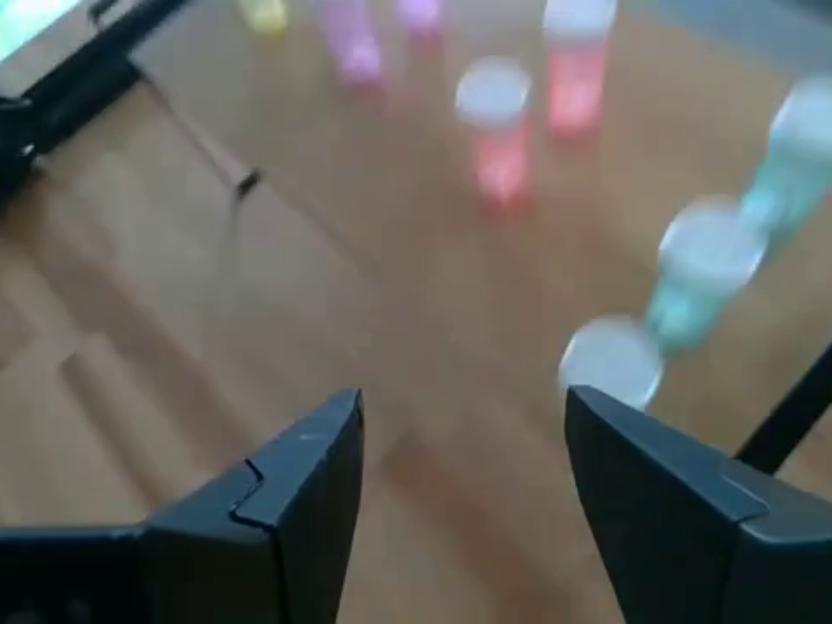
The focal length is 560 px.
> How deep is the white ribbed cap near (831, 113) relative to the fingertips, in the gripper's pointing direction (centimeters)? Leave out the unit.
8.9
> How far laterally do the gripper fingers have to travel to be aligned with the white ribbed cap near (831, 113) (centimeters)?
right by 11.7
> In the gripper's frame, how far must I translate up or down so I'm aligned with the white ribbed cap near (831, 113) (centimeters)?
up by 5.3
